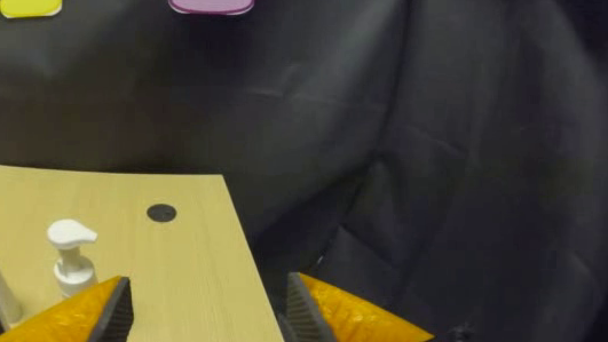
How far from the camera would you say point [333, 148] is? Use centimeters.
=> 83.3cm
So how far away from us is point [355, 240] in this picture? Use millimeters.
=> 985mm
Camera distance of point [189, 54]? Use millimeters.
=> 591mm
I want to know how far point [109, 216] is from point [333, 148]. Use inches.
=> 20.2in
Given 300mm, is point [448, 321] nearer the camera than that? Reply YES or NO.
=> NO
